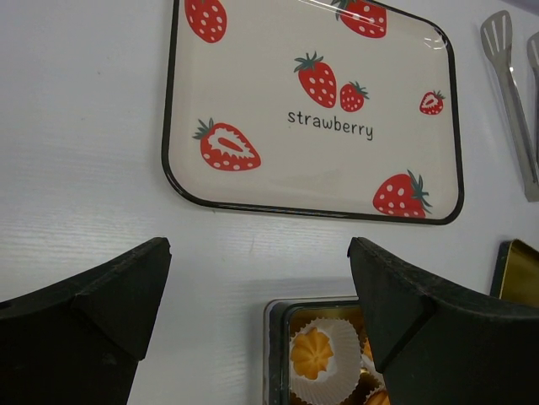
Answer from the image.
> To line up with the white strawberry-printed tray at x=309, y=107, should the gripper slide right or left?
Right.
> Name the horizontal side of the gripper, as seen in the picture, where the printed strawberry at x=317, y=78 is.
Right.
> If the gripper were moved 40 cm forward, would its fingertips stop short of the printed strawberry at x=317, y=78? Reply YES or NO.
NO.
